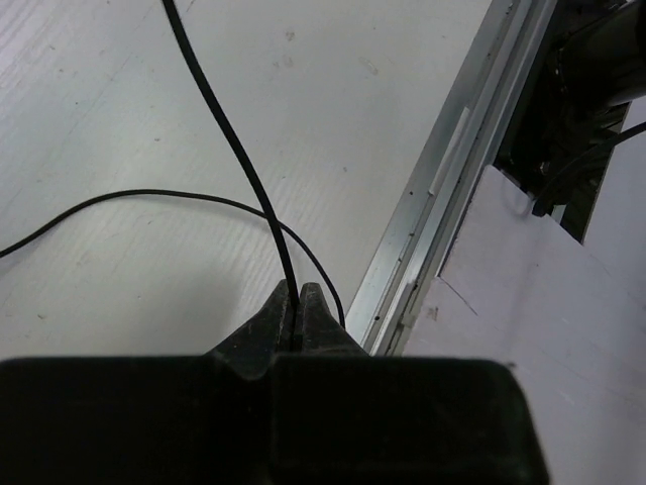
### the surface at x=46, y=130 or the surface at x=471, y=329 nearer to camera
Closer: the surface at x=46, y=130

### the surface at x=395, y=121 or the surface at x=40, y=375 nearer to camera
Closer: the surface at x=40, y=375

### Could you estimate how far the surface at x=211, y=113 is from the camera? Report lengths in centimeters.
I'd estimate 20.4 cm.

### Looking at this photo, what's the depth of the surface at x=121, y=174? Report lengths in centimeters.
Depth: 18.7 cm.

